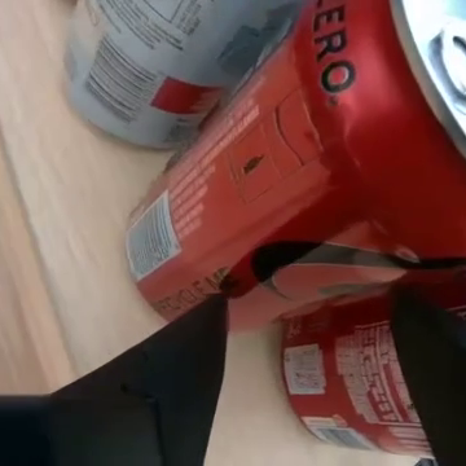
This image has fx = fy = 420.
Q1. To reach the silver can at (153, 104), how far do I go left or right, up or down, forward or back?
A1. left 50 mm; up 47 mm; forward 48 mm

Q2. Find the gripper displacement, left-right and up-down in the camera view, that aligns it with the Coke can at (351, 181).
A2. right 4 mm; up 37 mm

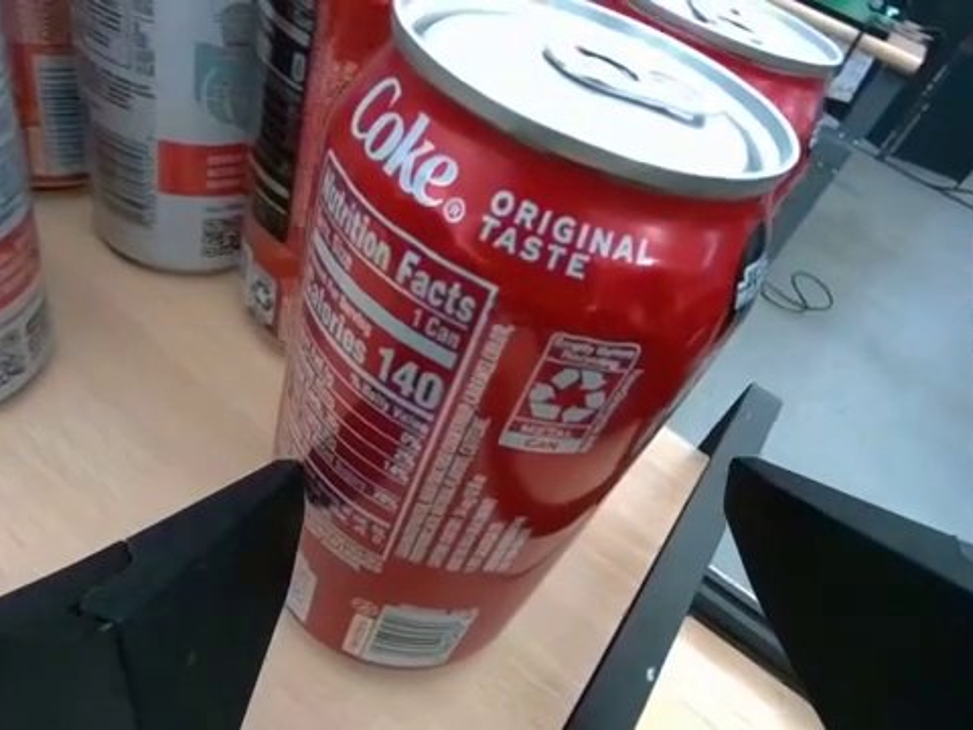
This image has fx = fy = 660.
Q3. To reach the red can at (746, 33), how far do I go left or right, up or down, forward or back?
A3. right 44 mm; up 72 mm; forward 44 mm

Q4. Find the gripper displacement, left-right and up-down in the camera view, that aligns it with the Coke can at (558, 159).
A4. right 0 mm; up 52 mm

